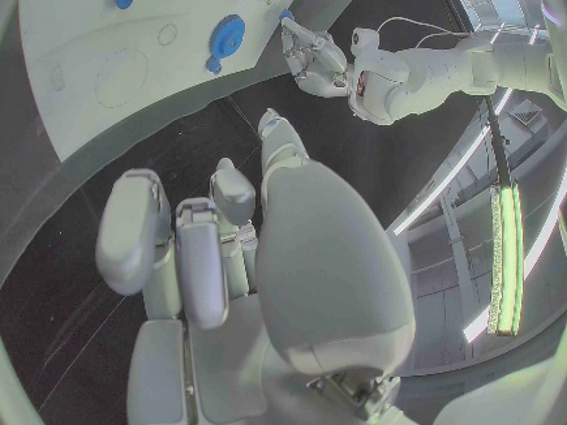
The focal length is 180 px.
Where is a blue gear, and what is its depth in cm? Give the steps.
Position in the image: (227, 37)
Edges: (217, 58), (238, 16)
Span in the image = √((238 - 217)² + (58 - 16)²) = 47 px
Real span ≈ 5.9 cm
Distance = focal length · real span / span in the image = 180 · 5.9 / 47 = 22.6 cm
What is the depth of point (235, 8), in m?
0.194
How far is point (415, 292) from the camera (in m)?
2.260
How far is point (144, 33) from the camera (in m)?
0.117
